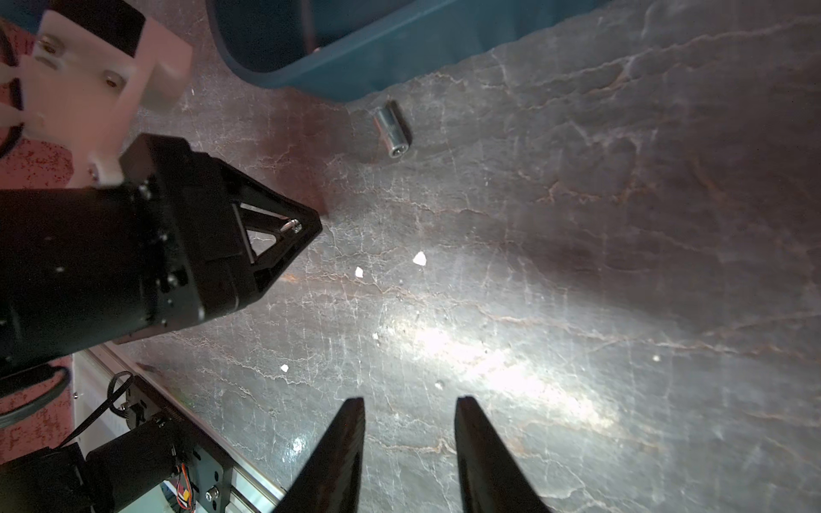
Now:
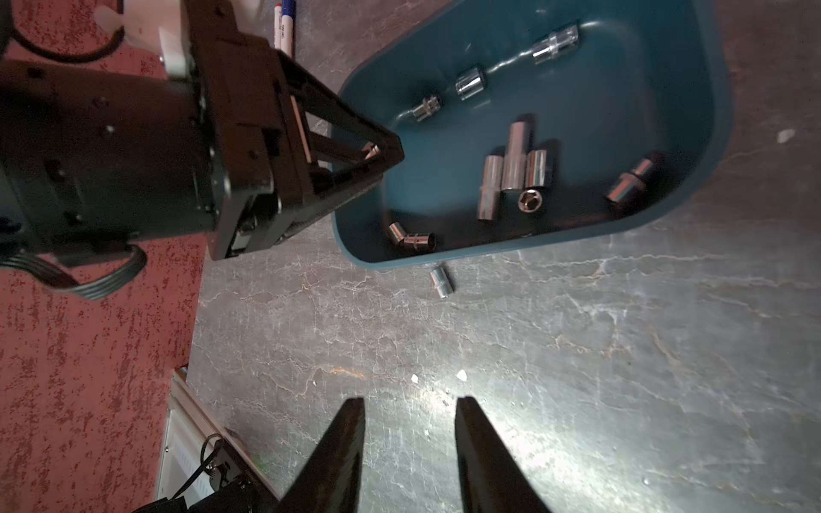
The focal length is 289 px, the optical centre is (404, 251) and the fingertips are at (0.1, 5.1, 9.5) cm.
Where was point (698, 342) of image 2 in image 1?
[758, 160]
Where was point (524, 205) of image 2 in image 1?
out of view
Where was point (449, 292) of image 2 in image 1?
[402, 142]
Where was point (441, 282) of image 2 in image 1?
[391, 127]
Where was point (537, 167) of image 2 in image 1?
out of view
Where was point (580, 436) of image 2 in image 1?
[573, 314]
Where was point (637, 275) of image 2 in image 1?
[680, 73]
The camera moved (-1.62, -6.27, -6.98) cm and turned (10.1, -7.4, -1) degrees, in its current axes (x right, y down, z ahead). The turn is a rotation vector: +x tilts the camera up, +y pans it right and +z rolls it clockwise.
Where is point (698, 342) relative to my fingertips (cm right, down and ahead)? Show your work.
Same point in image 1: (758, 160)
Lens distortion: small
With the camera's turn undone = (758, 160) rotated by (-10.1, 7.4, 1) degrees = (851, 209)
Parallax in x = 851 − 698 = 153 px
Pixels from centre = 851 − 404 = 447 px
Depth = (focal length × move right − pixels from centre × move ahead) / parallax = (289 × (-1.62) − 447 × (-6.98)) / 153 = (-468.18 − (-3120.06)) / 153 = 2651.88 / 153 = 17.3 cm
Right of the camera ≈ 17.7 cm
Down from the camera ≈ 5.1 cm
Offset = (right, down, depth) − fingertips = (17.7, 5.1, 17.3) − (0.1, 5.1, 9.5) = (17.6, 0.0, 7.8) cm
If I closed now, would that point be between the fingertips? no
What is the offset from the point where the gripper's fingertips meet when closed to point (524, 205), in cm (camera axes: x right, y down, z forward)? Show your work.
Same point in image 1: out of view, so can't triangulate
Depth ≈ 20.8 cm
Right of the camera ≈ 8.6 cm
Down from the camera ≈ -3.0 cm
Offset = (right, down, depth) − fingertips = (8.6, -3.0, 20.8) − (0.1, 5.1, 9.5) = (8.5, -8.1, 11.3) cm
If I closed now, would that point be between the fingertips? no
